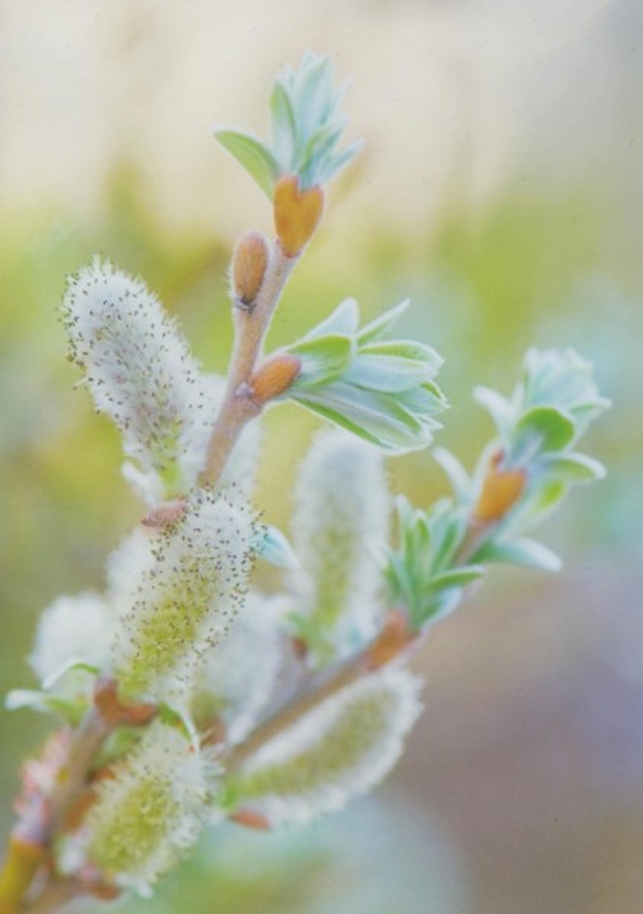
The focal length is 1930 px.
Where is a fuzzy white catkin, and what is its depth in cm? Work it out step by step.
Position in the image: (140, 377)
Edge pixels: (92, 264), (189, 486)
Size in pixels = √((189 − 92)² + (486 − 264)²) = 242 px
Physical size ≈ 3.0 cm
Depth = focal length × physical size ÷ size in pixels = 1930 × 3.0 ÷ 242 = 23.9 cm
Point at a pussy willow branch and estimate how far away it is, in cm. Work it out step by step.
Position in the image: (246, 366)
Edge pixels: (209, 485), (279, 244)
Size in pixels = √((279 − 209)² + (485 − 244)²) = 251 px
Physical size ≈ 3.0 cm
Depth = focal length × physical size ÷ size in pixels = 1930 × 3.0 ÷ 251 = 23.1 cm
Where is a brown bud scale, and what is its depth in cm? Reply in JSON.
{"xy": [296, 214], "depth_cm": 22.9}
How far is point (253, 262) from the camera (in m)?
0.227
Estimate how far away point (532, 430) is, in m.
0.261
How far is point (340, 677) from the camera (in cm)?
27.6
